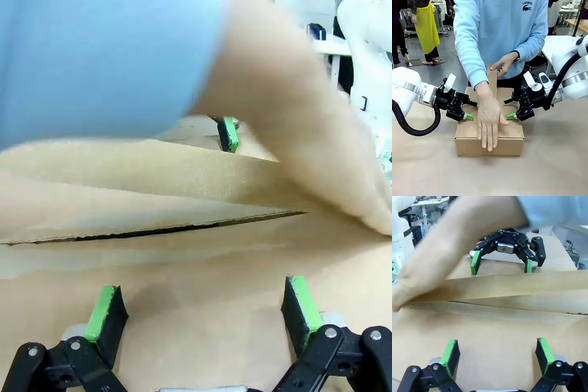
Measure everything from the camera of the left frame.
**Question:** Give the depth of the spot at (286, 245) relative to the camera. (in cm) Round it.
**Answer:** About 33cm.

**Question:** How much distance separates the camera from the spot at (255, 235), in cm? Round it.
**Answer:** About 34cm.

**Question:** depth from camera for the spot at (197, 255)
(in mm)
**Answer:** About 315mm.

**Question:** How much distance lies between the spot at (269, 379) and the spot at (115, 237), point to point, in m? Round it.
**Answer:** About 0.22m.

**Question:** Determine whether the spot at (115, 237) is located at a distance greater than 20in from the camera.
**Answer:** Nope.

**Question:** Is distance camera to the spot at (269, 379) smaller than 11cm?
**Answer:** Nope.

